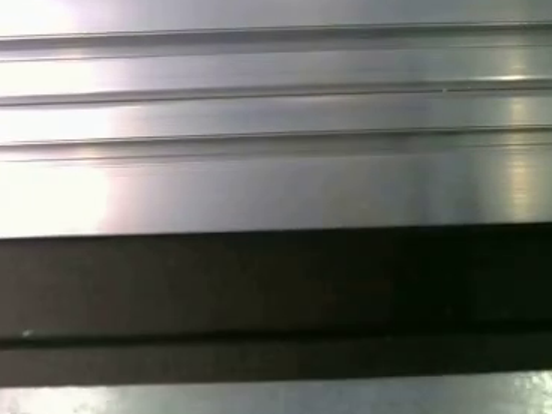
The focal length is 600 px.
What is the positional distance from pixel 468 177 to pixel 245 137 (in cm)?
8.9

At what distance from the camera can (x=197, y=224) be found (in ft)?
0.77

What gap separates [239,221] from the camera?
235 millimetres

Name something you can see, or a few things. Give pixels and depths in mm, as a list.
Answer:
- table slats (323, 57): 230 mm

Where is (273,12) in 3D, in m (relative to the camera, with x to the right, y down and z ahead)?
(-0.001, -0.074, 0.229)

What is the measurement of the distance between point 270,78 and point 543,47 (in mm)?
107

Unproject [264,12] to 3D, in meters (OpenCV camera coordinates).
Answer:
(-0.004, -0.074, 0.229)

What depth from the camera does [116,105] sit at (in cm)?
23.5

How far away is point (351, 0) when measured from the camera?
227mm

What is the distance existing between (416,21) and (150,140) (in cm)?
11.2

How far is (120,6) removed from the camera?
23.2 centimetres

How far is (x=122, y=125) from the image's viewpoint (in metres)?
0.24

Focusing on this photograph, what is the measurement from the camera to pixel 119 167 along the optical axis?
0.24 metres

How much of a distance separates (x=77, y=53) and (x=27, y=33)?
20 millimetres

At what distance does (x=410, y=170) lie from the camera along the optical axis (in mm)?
231
